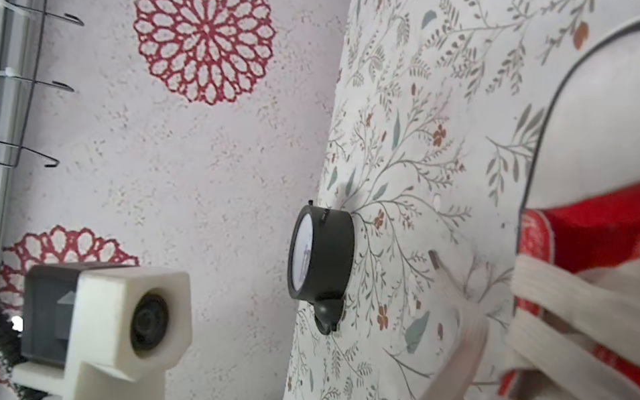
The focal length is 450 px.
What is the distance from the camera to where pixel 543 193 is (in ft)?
0.472

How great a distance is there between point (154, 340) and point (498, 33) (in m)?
0.230

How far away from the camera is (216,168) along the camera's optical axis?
1.934 feet

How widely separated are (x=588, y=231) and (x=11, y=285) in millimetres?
603

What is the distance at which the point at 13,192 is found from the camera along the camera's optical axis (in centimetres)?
52.2

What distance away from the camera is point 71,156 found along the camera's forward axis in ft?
1.772

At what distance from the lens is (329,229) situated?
405 mm

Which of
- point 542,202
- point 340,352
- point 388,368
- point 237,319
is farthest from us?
point 237,319

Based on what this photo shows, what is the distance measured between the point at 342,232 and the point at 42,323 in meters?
0.287

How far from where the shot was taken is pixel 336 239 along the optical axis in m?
0.403

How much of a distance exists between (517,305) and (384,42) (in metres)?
0.341

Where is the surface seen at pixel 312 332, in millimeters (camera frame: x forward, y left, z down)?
(482, 8, 136)

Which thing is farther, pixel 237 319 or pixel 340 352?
pixel 237 319

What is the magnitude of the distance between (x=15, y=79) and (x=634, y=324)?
0.583 m

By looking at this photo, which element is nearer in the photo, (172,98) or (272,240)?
(172,98)

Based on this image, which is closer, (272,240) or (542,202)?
(542,202)

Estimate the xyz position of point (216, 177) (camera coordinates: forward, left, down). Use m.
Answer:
(0.590, 0.135, -0.025)

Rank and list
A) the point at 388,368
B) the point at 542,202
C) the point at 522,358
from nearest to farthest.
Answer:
the point at 522,358, the point at 542,202, the point at 388,368

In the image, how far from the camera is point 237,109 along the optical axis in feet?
1.949

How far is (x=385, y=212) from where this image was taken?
1.176 feet

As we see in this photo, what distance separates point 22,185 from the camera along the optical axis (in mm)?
525

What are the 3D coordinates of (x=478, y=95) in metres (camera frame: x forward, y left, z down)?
(0.265, -0.091, -0.055)
